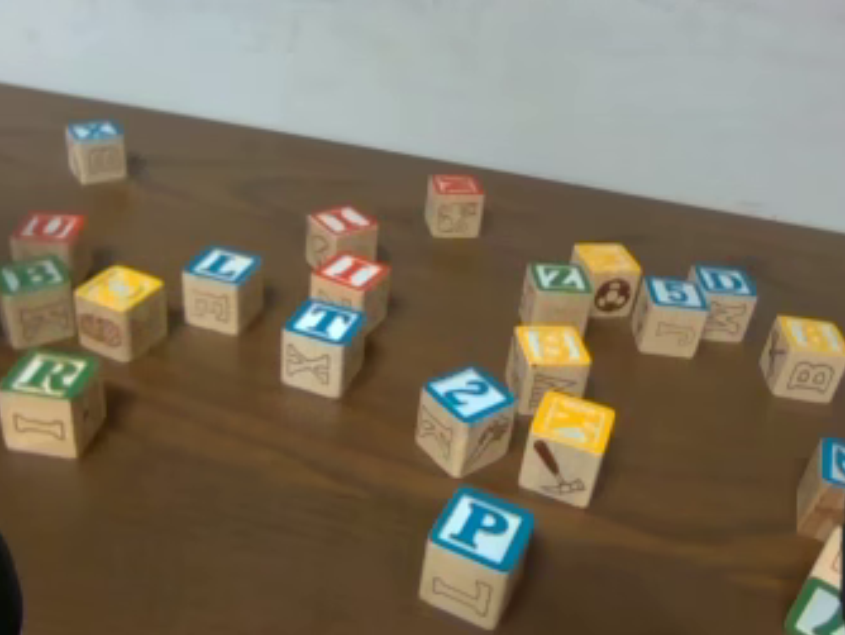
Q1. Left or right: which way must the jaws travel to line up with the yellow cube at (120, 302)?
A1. Left

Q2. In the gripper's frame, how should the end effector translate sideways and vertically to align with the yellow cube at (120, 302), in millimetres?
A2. 140 millimetres left and 83 millimetres down

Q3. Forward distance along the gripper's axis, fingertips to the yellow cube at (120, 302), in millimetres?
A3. Roughly 265 millimetres

